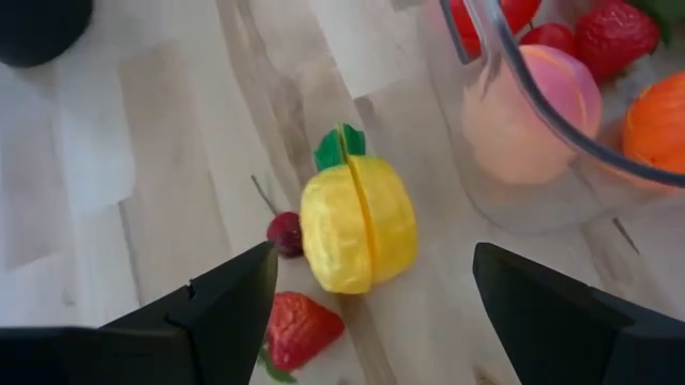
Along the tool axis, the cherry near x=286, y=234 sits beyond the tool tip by 46 millimetres.
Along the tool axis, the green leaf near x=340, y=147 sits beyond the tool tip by 58 millimetres.
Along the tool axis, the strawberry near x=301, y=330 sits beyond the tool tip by 16 millimetres.
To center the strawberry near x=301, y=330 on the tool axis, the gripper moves 28 millimetres to the left and 43 millimetres down.
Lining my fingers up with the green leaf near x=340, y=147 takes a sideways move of 12 millimetres to the left.
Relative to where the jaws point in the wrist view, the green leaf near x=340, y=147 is 23 millimetres up.
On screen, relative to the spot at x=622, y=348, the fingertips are higher.
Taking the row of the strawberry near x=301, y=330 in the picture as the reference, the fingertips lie above it.
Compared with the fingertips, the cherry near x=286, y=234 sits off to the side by 37 millimetres to the left.
